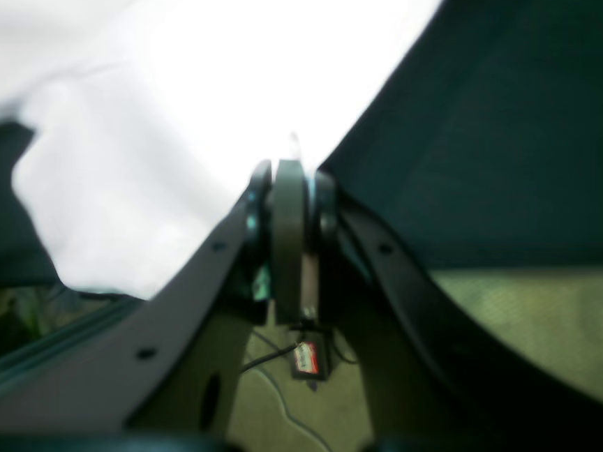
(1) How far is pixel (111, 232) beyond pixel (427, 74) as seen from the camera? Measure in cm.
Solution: Around 4.1 cm, I think.
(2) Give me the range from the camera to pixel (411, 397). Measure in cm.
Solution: It's 6.4 cm away.
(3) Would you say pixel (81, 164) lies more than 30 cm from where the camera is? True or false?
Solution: False.
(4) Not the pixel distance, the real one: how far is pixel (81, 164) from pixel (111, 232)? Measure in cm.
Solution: 3.5 cm or so.
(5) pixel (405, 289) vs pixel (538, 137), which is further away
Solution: That's pixel (538, 137).
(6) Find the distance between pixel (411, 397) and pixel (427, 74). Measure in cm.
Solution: approx 11.7 cm
